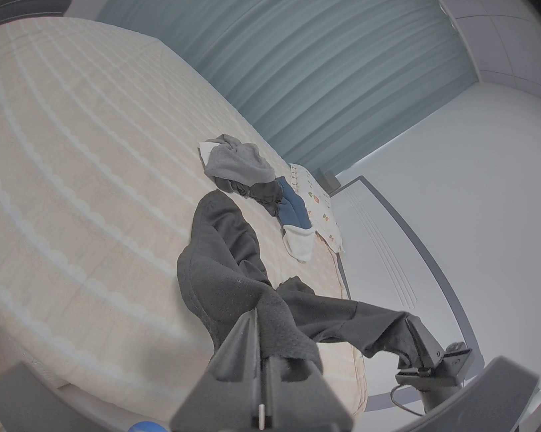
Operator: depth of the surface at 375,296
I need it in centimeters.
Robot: Approx. 66 cm
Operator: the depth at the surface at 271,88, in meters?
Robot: Approx. 1.30 m
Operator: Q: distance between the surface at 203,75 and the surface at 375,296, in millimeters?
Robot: Approx. 2031 mm
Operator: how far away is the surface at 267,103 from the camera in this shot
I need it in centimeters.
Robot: Approx. 137 cm
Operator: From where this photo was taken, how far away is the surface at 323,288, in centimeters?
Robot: Approx. 63 cm
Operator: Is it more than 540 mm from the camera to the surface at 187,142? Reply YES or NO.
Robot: NO
